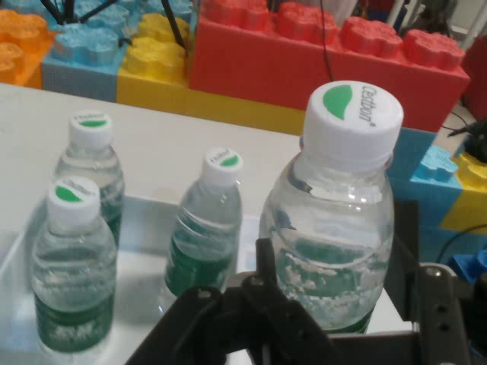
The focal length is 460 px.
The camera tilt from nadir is 51°.
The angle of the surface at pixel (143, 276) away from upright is 89°.
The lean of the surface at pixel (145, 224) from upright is 1°.
